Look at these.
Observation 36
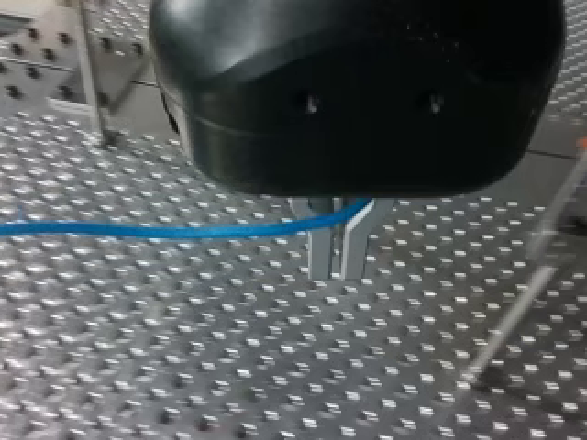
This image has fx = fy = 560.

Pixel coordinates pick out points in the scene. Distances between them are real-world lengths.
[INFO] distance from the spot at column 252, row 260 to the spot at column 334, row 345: 77 millimetres
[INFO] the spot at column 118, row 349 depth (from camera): 303 millimetres
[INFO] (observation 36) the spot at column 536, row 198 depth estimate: 423 millimetres
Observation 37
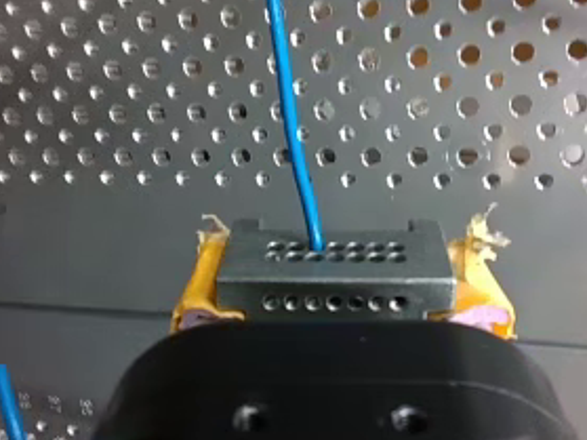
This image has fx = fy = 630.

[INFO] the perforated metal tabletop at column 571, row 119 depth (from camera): 238 millimetres
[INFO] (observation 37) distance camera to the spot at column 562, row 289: 253 millimetres
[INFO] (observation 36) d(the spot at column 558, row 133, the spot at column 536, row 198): 97 millimetres
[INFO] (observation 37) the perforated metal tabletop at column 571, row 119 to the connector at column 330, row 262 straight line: 164 millimetres
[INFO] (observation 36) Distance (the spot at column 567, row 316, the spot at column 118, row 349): 271 millimetres
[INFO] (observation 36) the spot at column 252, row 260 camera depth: 356 millimetres
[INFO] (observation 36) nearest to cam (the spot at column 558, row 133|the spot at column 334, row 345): the spot at column 334, row 345
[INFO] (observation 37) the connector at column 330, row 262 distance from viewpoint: 116 millimetres
